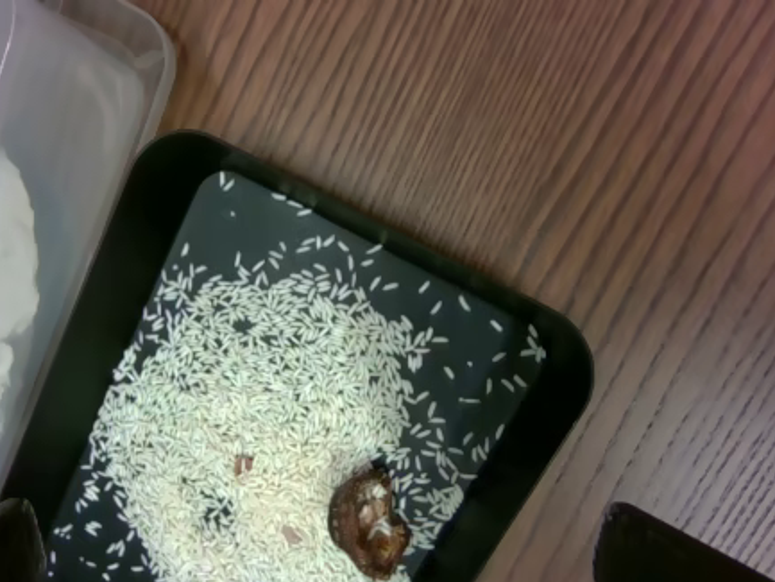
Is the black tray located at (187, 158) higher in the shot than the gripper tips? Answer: Yep
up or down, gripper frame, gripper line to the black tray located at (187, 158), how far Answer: 3.2 centimetres up
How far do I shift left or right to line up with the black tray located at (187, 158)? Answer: 5.4 centimetres left
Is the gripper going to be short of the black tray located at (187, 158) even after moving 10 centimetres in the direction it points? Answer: Yep
